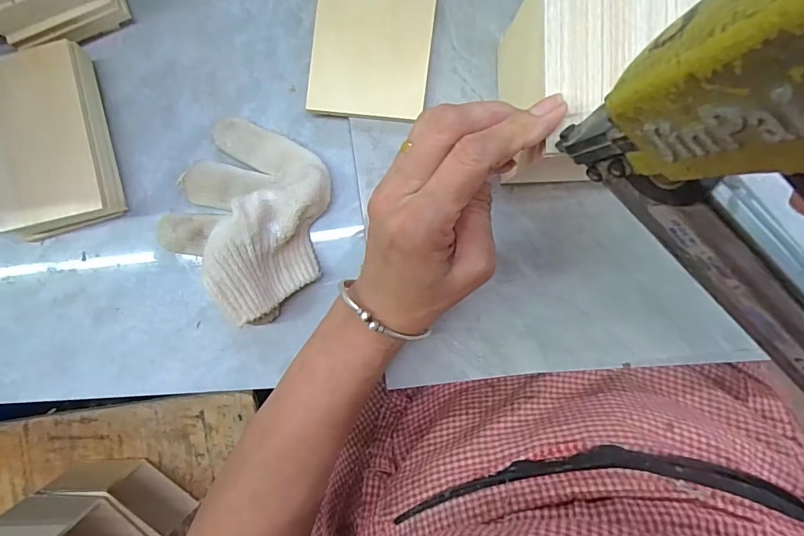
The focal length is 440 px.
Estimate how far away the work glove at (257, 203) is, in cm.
28.4
